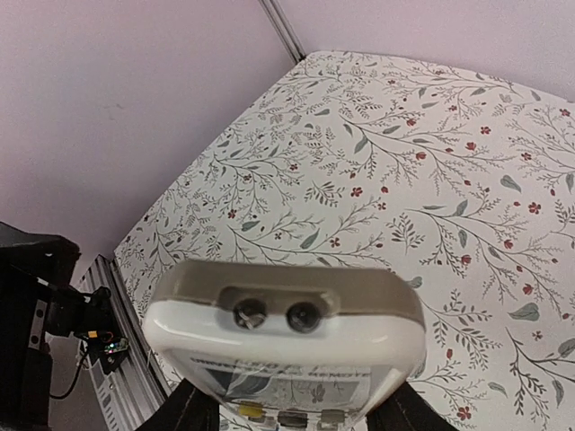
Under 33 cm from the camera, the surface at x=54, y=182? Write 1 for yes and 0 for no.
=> 0
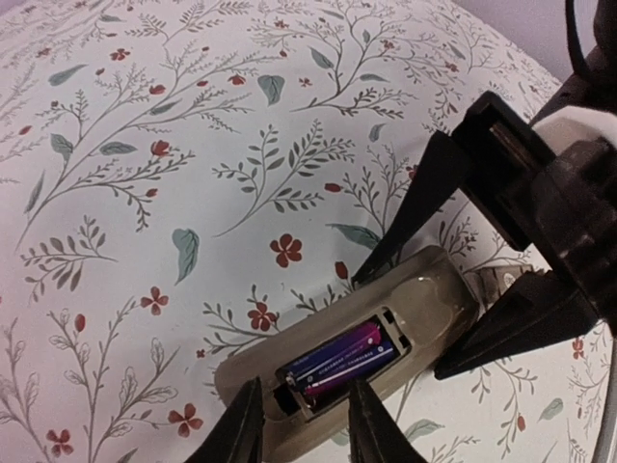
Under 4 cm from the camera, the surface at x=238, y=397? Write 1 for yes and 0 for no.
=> 0
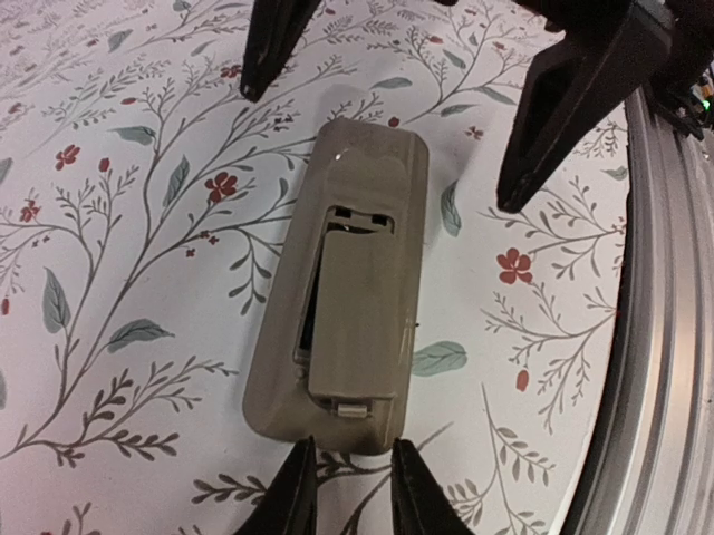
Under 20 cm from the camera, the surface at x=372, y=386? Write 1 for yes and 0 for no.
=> 1
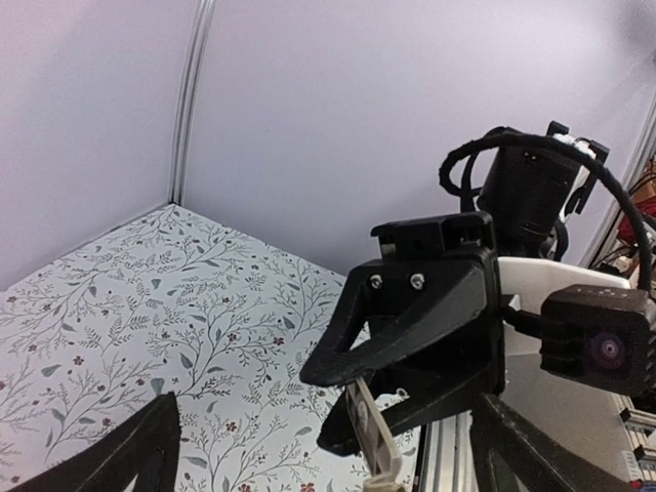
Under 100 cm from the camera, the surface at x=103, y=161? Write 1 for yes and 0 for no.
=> 1
